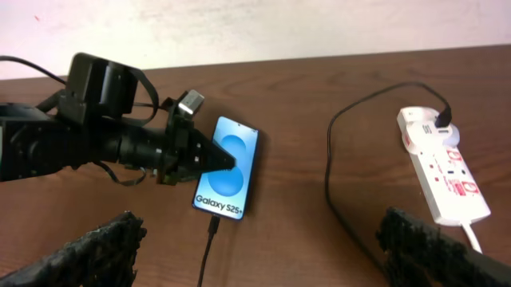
Measured from the fingertips, the phone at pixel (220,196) is 27 cm away.
